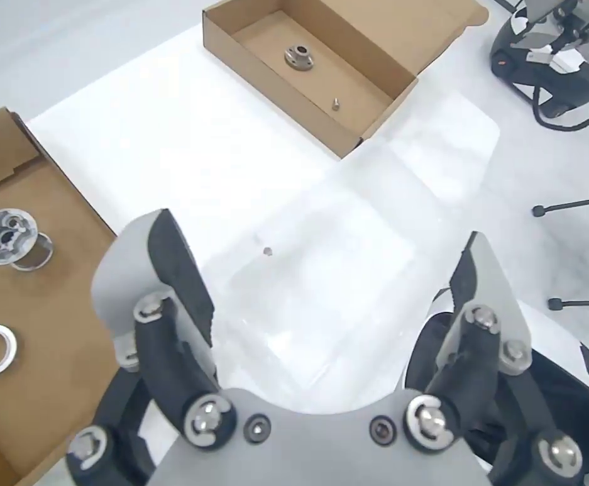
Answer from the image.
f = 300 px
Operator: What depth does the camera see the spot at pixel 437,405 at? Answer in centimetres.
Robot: 6.6
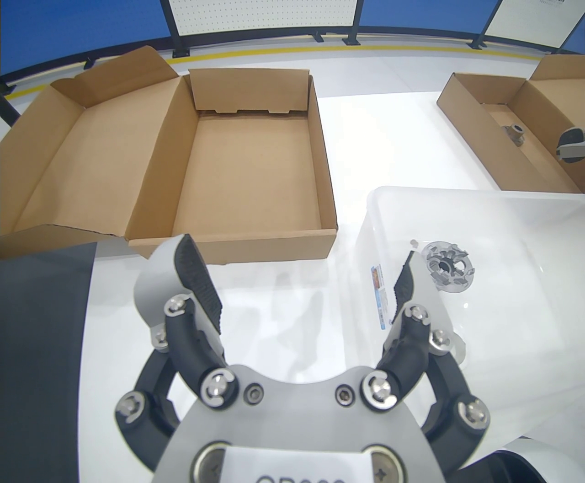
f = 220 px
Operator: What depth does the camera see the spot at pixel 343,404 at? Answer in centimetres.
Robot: 6.1
